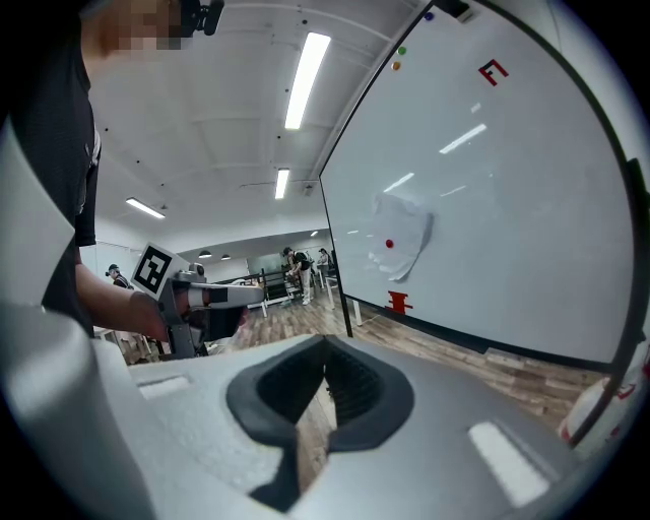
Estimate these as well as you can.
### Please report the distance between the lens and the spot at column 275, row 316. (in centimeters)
346.8cm.

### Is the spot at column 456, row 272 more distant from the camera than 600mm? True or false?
False.

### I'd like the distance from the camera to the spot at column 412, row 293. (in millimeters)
472mm.

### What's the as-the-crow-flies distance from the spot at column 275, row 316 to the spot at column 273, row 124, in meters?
4.107m.

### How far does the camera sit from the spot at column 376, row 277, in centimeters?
66.6cm.

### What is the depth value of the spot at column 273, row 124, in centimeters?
226.1cm.

